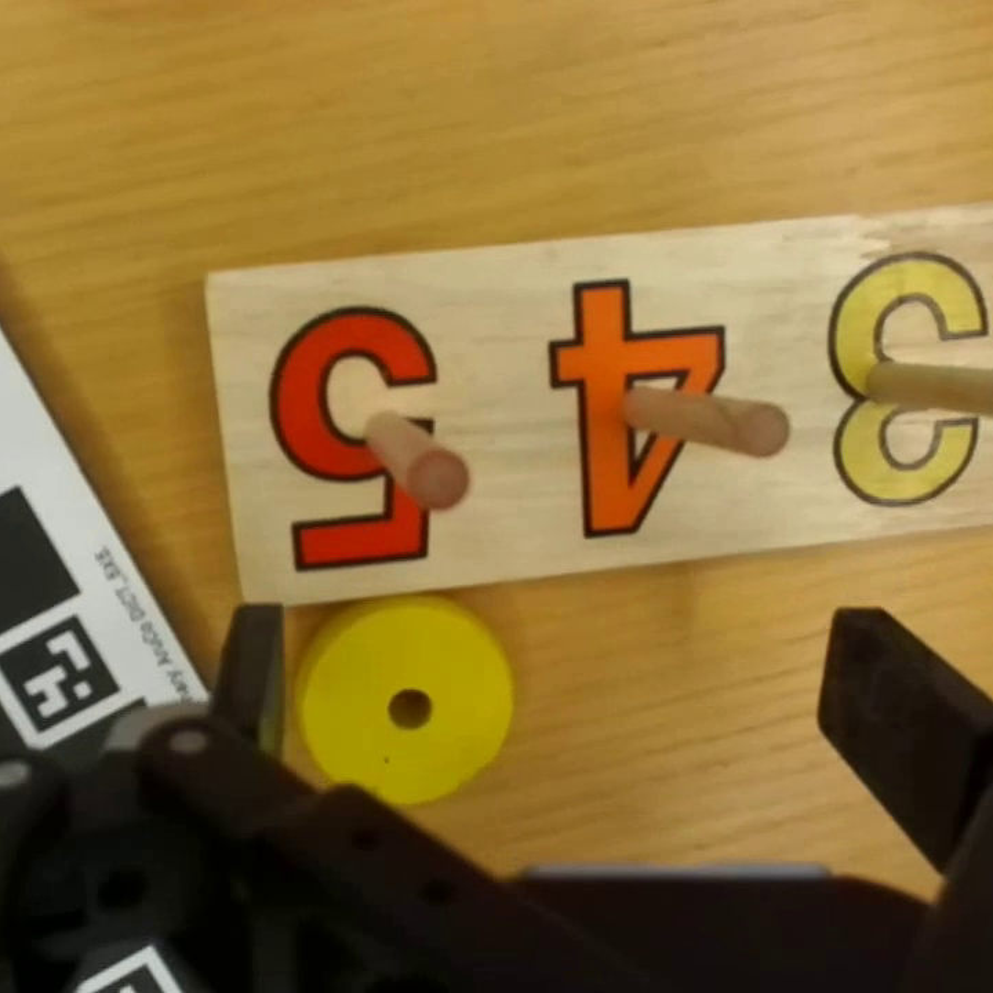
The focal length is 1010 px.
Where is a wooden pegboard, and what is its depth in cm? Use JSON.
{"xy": [501, 524], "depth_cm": 16.3}
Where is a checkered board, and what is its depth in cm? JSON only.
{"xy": [4, 552], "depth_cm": 16.0}
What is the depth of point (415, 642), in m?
0.168
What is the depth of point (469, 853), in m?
0.187
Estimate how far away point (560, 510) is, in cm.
16.4
